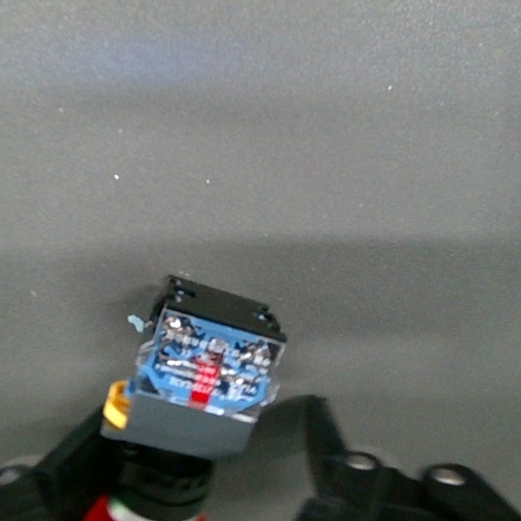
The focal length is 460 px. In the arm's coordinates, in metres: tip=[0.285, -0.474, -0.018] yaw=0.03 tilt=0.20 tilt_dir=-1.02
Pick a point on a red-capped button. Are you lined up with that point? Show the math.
Red-capped button: pixel (209, 381)
Spot straight below the gripper: (214, 439)
Error right in the picture ≈ -0.002 m
Error up in the picture ≈ 0.047 m
Picture right, in the arm's axes = (cos(yaw), sin(yaw)) = (cos(0.03), sin(0.03)) = (1.000, 0.030)
Picture up, in the arm's axes = (-sin(yaw), cos(yaw)) = (-0.030, 1.000)
Move = error right × picture right + error up × picture up = -0.002 × (1.000, 0.030) + 0.047 × (-0.030, 1.000) = (-0.003, 0.047) m
Target = tip + move = (0.285, -0.474) + (-0.003, 0.047) = (0.282, -0.427) m
Distance to move = √((-0.003)² + 0.047²) = 0.047 m
Lined up (within 0.02 m)? 0.047 ≥ 0.02, so no
